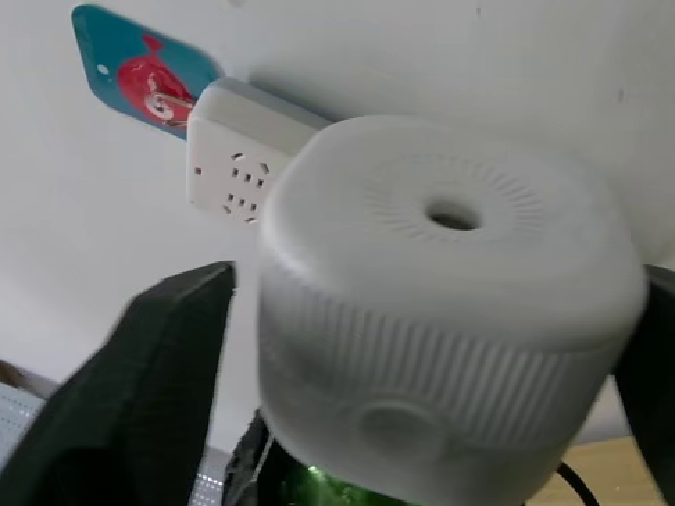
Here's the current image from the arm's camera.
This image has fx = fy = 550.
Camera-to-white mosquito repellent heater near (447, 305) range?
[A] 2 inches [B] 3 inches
B

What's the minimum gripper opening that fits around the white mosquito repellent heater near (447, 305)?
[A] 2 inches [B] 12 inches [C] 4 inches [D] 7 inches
A

